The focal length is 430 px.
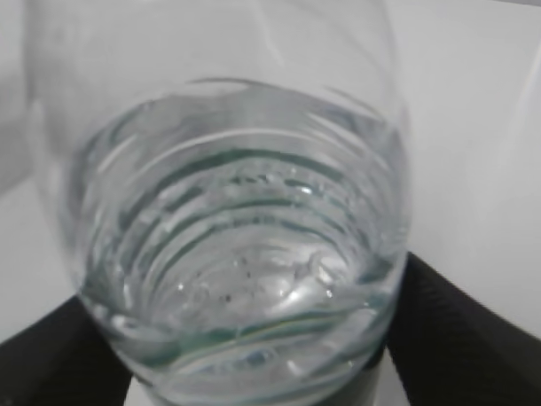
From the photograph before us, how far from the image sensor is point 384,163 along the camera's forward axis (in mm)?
236

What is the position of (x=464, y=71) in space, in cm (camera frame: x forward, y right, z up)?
(29.4, 13.1, 8.9)

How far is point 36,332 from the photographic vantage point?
3.19 inches

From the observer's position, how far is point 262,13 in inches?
15.39

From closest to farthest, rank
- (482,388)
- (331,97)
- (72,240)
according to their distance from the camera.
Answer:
(482,388) < (72,240) < (331,97)

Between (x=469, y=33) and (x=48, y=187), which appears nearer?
(x=48, y=187)

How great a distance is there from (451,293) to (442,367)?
0.015m

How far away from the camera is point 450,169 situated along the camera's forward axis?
0.228 metres

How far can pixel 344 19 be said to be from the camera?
1.202 feet

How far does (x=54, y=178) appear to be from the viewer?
248mm

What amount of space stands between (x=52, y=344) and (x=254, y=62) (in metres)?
0.284

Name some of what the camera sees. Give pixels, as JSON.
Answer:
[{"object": "bottle", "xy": [240, 245]}]

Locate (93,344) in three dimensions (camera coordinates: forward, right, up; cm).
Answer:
(8.8, -3.5, -2.8)

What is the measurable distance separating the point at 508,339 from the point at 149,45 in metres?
0.354

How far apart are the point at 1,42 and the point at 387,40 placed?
1.118ft

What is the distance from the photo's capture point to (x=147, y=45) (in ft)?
1.186

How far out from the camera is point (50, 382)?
7.1 cm

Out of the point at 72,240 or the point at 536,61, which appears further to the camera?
the point at 536,61
